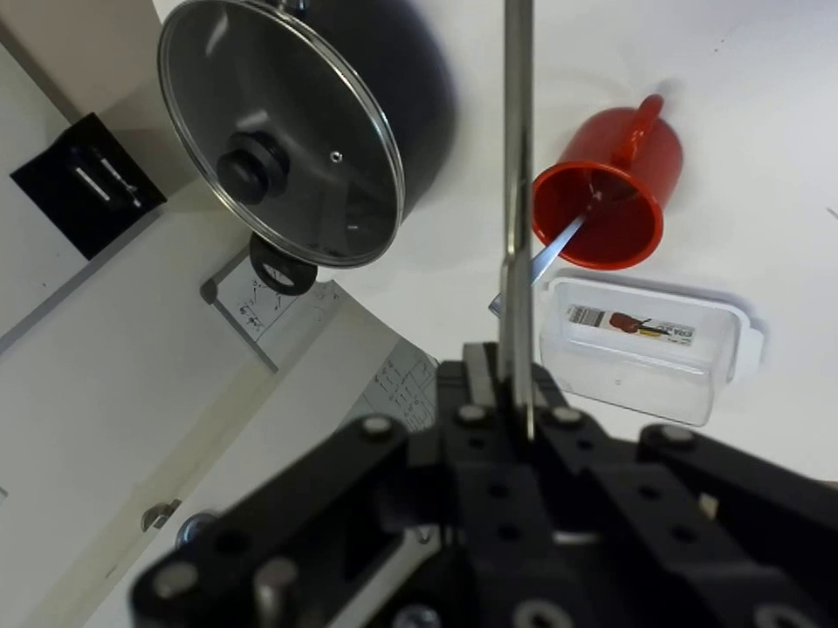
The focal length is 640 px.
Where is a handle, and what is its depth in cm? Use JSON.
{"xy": [647, 114], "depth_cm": 39.6}
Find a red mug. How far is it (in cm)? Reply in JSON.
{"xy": [620, 229], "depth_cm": 45.7}
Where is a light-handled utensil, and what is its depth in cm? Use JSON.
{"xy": [553, 245], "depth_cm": 46.4}
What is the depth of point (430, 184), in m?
0.553
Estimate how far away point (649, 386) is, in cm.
52.0
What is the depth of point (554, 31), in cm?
43.9
